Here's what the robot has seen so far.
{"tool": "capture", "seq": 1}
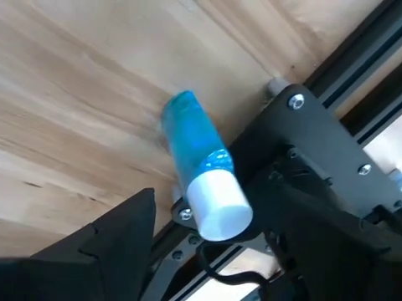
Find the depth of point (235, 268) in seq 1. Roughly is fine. 30 centimetres
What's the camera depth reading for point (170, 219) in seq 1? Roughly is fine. 24 centimetres
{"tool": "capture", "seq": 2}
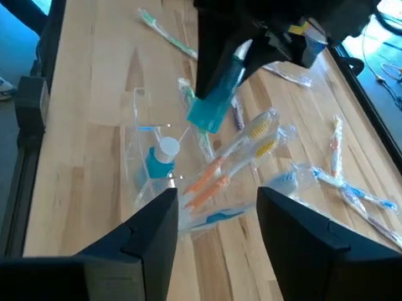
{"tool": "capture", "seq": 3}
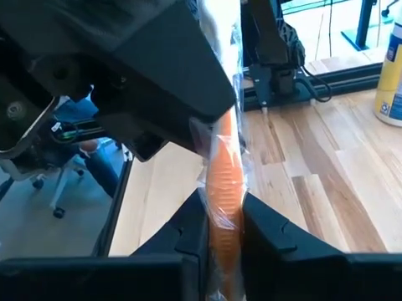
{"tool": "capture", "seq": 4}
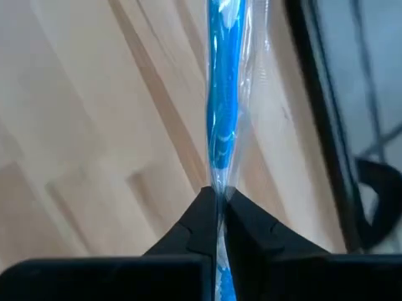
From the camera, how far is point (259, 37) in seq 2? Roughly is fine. 24 centimetres
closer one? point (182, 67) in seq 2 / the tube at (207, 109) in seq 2 the tube at (207, 109) in seq 2
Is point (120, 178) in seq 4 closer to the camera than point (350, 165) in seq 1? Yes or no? yes
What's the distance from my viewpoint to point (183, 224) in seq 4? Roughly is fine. 7 centimetres
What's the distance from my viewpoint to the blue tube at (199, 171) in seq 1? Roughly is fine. 12 centimetres
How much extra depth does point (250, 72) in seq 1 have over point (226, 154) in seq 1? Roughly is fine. 5 centimetres
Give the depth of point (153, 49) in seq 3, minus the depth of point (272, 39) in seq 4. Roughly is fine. -14 centimetres
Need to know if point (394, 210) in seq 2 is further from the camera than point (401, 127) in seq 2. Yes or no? no
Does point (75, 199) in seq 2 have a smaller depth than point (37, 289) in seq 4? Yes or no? no
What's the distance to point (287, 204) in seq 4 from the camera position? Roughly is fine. 25 centimetres
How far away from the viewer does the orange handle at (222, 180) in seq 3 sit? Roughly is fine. 8 centimetres
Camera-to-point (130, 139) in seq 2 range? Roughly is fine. 38 centimetres
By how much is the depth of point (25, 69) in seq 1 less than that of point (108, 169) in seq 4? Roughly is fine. 4 centimetres
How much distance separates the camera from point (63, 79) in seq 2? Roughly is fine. 39 centimetres
